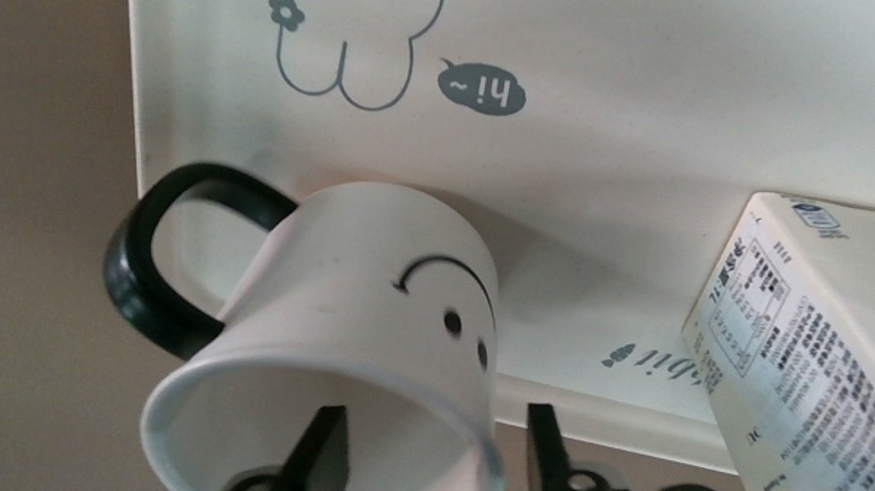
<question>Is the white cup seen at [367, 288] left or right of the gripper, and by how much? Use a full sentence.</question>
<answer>The arm's lateral step to align the jaws with the white cup seen at [367, 288] is 1.8 centimeters to the left.</answer>
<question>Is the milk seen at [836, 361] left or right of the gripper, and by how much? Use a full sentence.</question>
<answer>To line the gripper up with the milk seen at [836, 361], it needs to move 10.2 centimeters to the right.</answer>
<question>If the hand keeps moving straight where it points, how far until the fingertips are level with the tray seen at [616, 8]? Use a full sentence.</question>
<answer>For the fingertips to be even with the tray seen at [616, 8], the arm must advance 1.1 centimeters.</answer>
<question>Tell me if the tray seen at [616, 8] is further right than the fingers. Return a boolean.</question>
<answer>true</answer>
